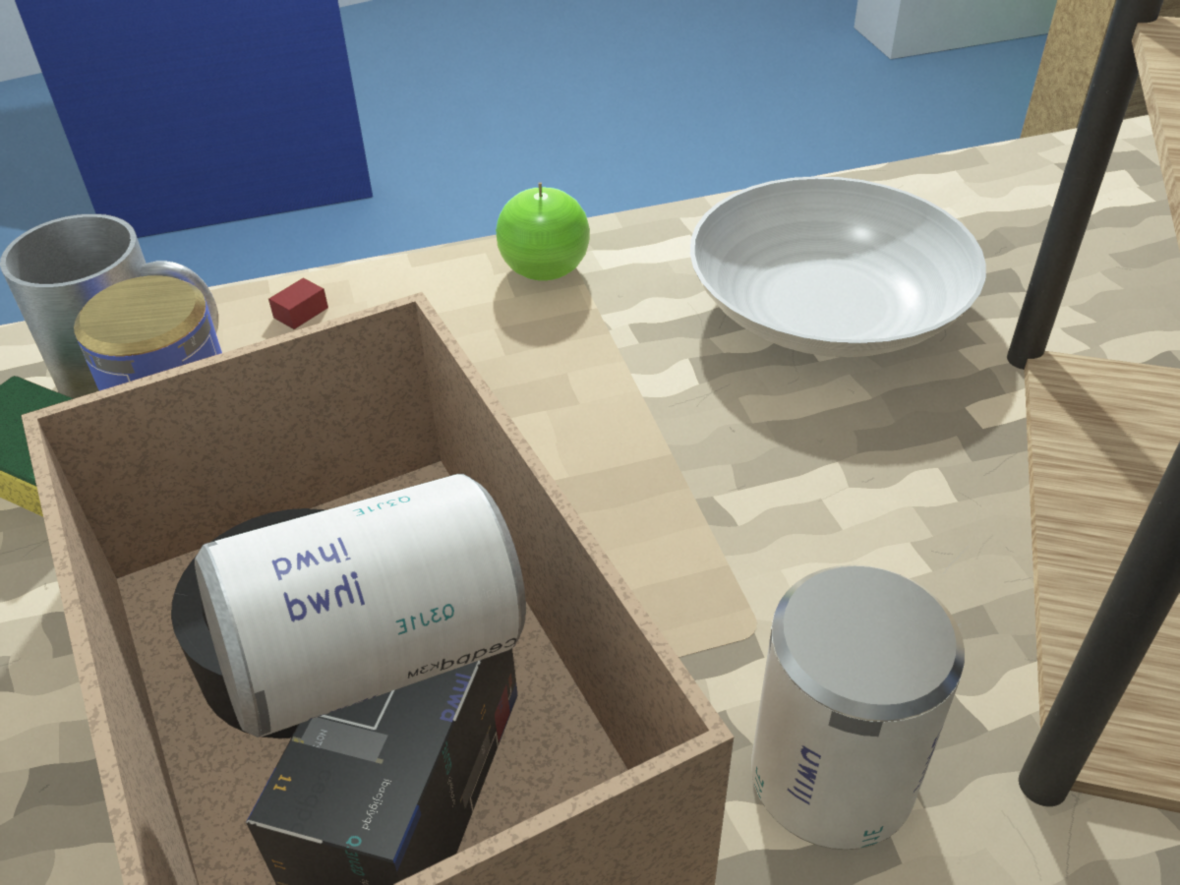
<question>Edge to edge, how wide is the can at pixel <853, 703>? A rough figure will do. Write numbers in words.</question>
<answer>Seventy millimetres.</answer>
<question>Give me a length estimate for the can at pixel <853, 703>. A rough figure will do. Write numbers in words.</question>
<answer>One hundred twenty-five millimetres.</answer>
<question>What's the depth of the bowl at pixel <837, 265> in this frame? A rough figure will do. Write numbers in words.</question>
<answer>Seven hundred ninety millimetres.</answer>
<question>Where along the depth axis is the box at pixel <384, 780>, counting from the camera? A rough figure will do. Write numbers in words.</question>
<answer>Four hundred twenty-two millimetres.</answer>
